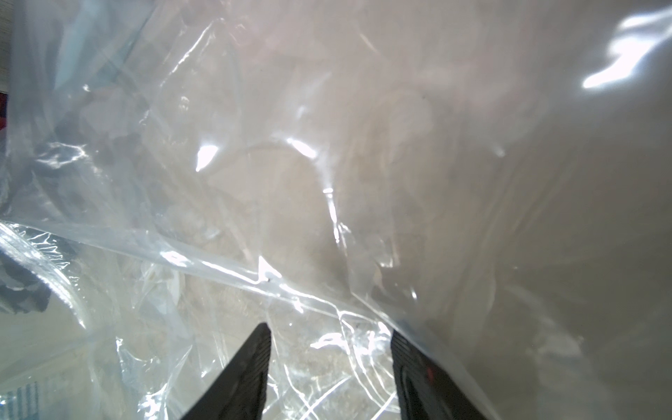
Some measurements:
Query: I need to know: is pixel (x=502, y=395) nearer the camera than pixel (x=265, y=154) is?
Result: yes
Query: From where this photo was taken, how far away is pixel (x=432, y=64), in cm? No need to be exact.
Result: 8
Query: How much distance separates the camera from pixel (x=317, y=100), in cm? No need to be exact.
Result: 9
